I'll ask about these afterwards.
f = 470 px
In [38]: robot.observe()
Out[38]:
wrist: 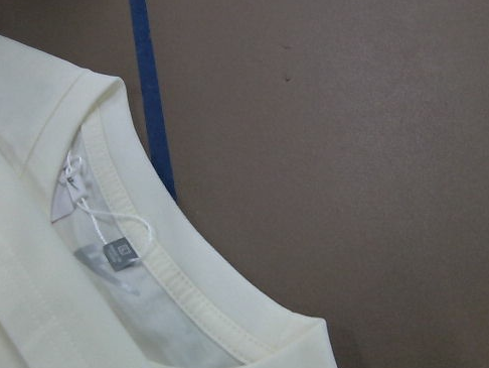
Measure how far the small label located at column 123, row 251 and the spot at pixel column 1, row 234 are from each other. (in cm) 6.0 cm.
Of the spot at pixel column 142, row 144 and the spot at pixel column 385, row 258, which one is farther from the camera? The spot at pixel column 142, row 144.
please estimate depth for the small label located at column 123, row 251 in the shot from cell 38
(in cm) 22.6 cm.
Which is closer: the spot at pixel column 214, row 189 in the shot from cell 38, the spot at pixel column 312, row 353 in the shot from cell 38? The spot at pixel column 312, row 353 in the shot from cell 38.
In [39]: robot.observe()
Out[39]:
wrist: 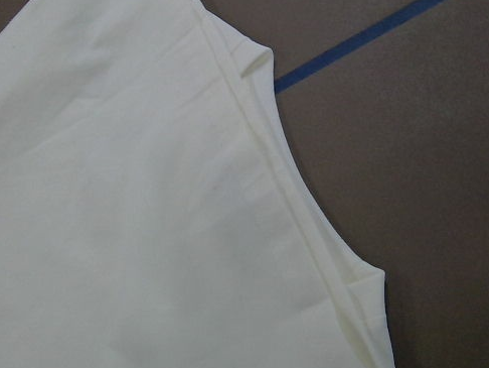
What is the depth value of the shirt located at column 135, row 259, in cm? 31.2 cm.
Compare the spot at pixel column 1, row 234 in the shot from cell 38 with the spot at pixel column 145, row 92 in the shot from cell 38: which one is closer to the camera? The spot at pixel column 1, row 234 in the shot from cell 38.
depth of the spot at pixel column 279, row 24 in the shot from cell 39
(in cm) 32.5 cm.
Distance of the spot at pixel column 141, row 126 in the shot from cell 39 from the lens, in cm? 34.6 cm.
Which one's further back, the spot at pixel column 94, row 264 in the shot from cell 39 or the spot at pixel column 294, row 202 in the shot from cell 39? The spot at pixel column 94, row 264 in the shot from cell 39.
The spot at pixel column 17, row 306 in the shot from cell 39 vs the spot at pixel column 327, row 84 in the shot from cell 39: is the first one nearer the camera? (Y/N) N.
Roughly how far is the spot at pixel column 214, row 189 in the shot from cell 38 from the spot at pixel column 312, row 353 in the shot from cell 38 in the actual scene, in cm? 9.1 cm.
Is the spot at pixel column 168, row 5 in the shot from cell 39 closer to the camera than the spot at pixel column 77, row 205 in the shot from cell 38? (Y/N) N.
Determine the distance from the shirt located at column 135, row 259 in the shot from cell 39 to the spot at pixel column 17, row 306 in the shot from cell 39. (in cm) 10.4 cm.
